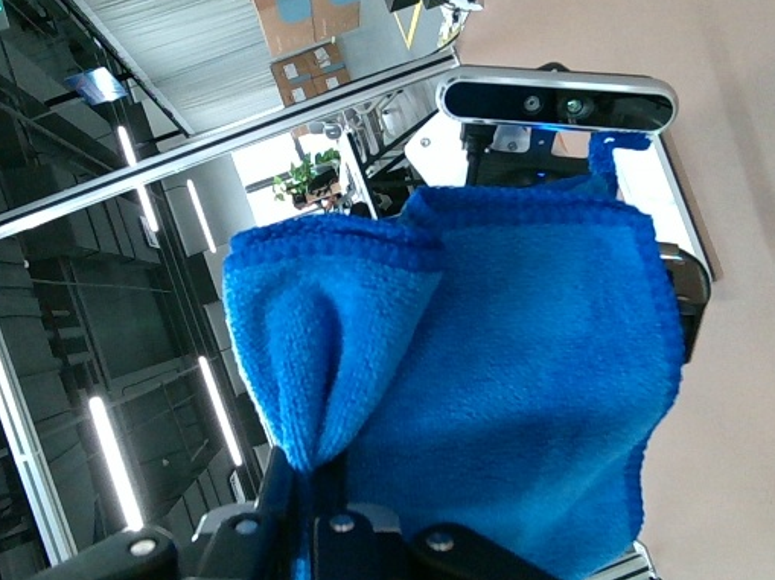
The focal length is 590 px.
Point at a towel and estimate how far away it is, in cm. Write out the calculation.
Position in the image: (481, 344)
Edge pixels: (277, 441), (681, 336)
Span in pixels = √((681 - 277)² + (441 - 336)²) = 417 px
Real span ≈ 10.1 cm
Distance = focal length · real span / span in pixels = 590 · 10.1 / 417 = 14.3 cm
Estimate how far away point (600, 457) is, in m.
0.148
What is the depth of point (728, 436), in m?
0.710
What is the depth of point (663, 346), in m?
0.142
